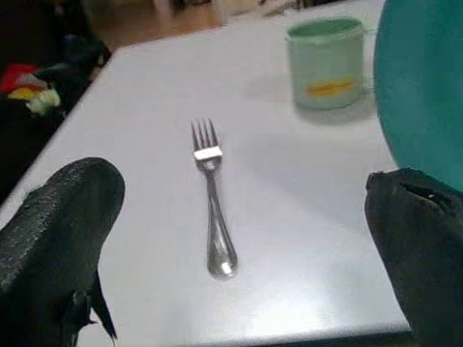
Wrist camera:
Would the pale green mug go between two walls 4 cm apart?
no
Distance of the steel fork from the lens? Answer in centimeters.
32.5 cm
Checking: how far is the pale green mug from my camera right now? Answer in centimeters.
39.3 cm
